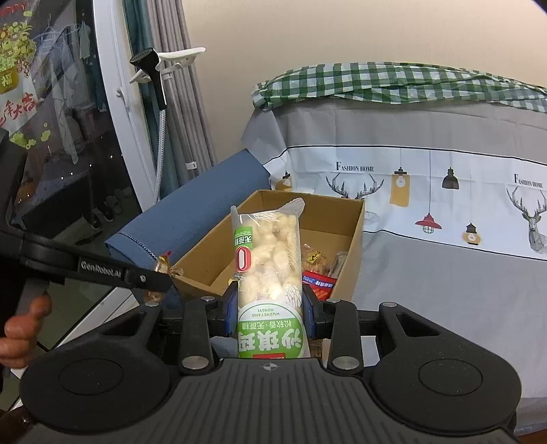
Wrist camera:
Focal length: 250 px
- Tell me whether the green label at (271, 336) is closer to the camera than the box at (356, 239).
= yes
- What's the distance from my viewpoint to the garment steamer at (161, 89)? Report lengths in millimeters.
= 787
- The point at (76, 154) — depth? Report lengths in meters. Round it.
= 1.24
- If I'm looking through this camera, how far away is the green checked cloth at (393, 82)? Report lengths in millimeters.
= 631
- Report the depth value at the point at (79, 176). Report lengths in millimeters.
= 1298
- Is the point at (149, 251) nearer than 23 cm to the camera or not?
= no
